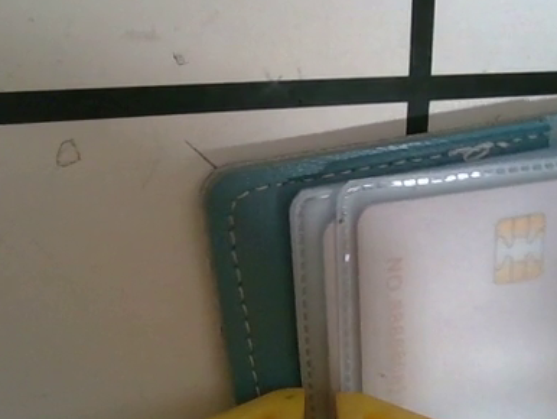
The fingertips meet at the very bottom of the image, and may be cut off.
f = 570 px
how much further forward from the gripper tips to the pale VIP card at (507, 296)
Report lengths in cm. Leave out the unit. 0.8
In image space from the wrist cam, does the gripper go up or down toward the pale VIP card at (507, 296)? up
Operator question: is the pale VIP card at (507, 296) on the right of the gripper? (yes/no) yes
